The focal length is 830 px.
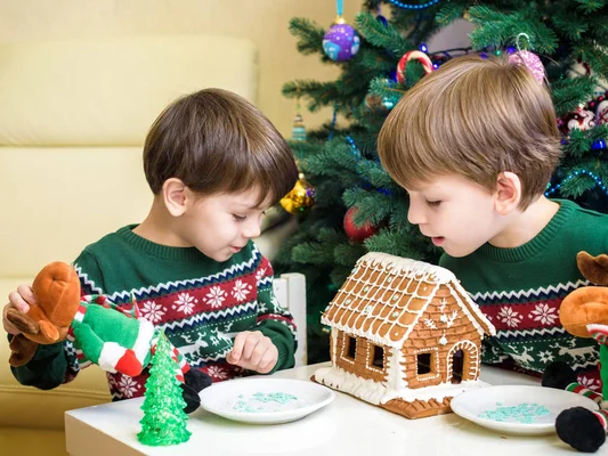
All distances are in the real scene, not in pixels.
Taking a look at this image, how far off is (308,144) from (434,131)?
1.01 meters

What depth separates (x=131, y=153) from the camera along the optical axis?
2.30m

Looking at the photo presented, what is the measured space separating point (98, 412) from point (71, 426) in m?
0.04

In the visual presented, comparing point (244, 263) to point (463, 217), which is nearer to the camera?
point (463, 217)

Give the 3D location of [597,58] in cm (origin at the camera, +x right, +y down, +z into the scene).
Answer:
(58, -34, 164)

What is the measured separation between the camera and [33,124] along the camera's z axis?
7.74ft

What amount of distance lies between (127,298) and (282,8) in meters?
1.63

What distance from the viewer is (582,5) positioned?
162 centimetres

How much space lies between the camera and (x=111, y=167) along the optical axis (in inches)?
89.9

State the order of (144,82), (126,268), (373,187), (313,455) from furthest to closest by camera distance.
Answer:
(144,82), (373,187), (126,268), (313,455)

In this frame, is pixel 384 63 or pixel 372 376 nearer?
pixel 372 376

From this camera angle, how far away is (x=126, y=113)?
232 cm

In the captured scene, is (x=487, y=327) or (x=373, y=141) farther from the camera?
(x=373, y=141)

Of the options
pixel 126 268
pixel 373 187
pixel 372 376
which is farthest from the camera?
pixel 373 187

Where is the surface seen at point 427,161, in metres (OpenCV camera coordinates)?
(0.16, -0.09, 1.07)

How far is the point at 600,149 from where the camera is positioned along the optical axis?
1.64 meters

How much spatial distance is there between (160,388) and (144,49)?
165cm

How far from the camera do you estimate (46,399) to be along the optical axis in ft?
5.78

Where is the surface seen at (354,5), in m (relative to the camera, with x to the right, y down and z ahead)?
(0.16, -0.69, 2.58)

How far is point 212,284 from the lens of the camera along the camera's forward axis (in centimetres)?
134

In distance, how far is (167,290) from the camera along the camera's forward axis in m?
1.30

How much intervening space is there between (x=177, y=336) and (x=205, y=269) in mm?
116

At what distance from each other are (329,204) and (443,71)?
102 cm
